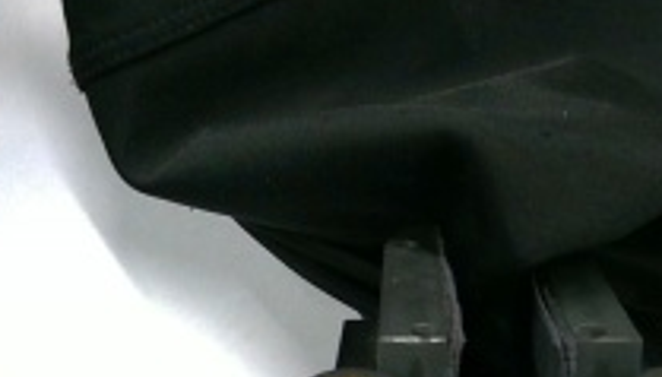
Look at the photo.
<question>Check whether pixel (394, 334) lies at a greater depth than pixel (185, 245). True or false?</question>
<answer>false</answer>
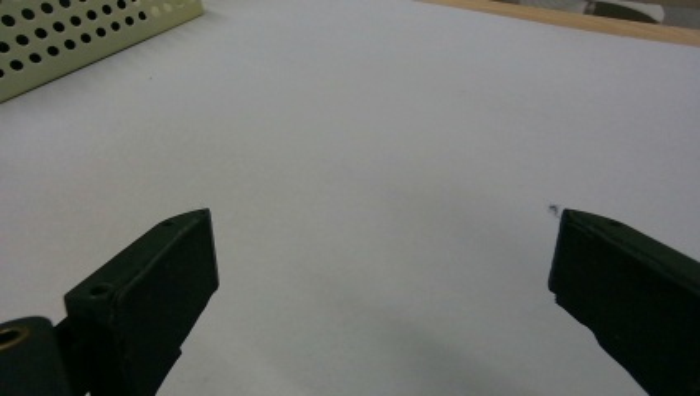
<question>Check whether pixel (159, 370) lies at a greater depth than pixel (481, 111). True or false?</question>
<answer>false</answer>
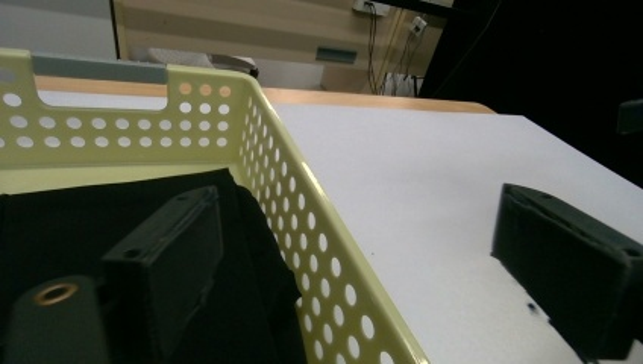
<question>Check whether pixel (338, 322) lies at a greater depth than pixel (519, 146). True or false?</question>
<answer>false</answer>
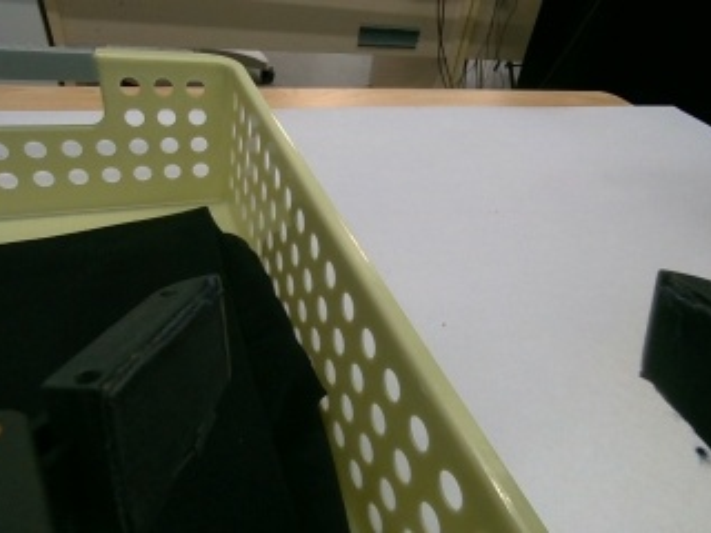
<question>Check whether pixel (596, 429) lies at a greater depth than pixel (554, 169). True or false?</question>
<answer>false</answer>
